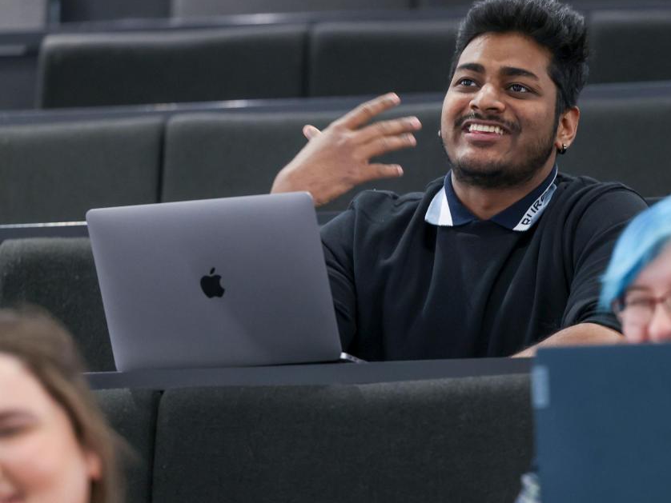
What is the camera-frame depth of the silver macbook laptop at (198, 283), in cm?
473.7
